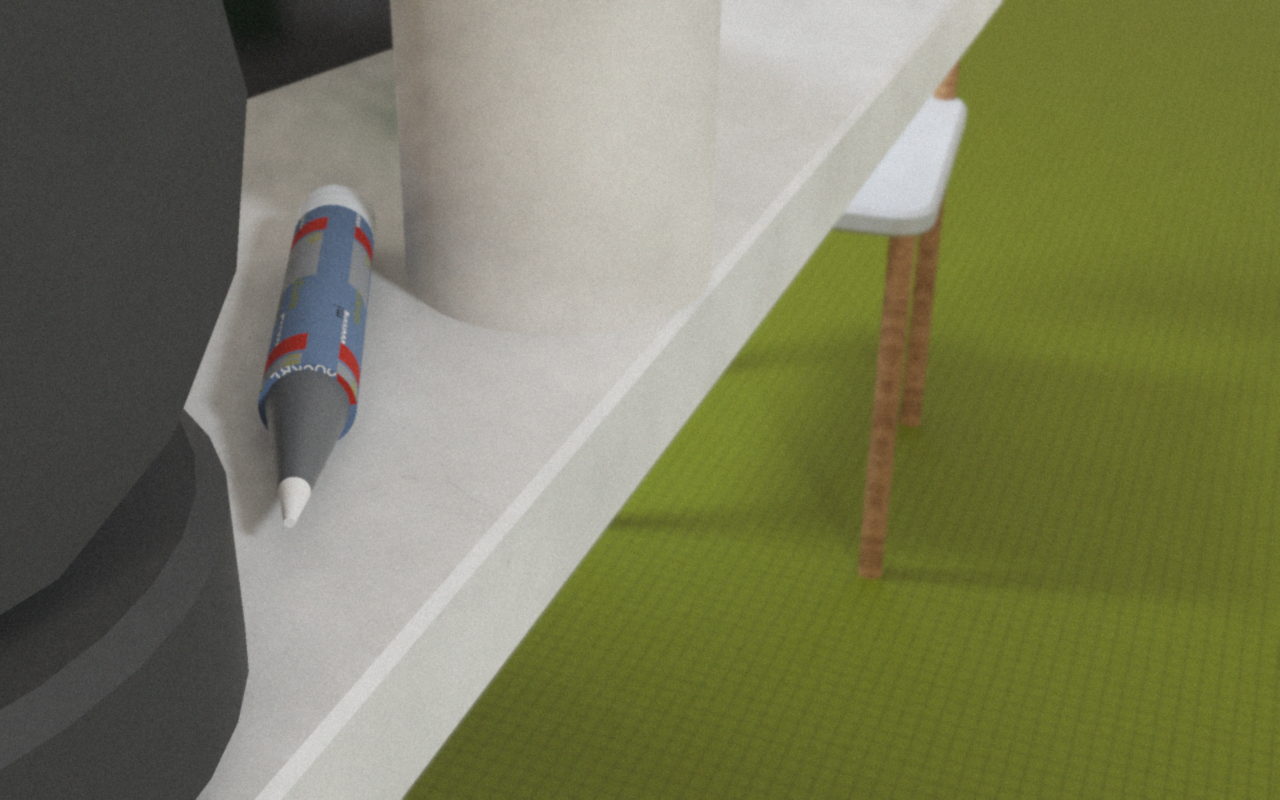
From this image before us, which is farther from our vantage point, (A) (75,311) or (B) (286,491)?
(B) (286,491)

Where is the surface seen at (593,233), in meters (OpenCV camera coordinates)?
(-0.010, -0.034, 0.336)

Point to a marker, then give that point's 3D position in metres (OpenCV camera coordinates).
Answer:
[317, 340], at (-0.060, -0.011, 0.303)

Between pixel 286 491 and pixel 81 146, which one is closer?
pixel 81 146

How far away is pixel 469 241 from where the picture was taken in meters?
0.341

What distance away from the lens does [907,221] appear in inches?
66.41

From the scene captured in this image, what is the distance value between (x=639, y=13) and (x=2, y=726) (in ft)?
0.625

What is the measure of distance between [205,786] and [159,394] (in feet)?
0.178

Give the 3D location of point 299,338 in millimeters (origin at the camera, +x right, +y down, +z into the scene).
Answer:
(-63, -11, 303)

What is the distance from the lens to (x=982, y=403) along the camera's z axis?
228.7 centimetres

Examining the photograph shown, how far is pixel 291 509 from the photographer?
26.5 centimetres

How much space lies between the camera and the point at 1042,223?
2879 mm

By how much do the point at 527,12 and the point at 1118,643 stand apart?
5.325ft

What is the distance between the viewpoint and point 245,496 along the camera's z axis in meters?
0.288

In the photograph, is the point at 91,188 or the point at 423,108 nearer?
the point at 91,188

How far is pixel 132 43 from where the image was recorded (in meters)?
0.184

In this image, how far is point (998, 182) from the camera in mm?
3055
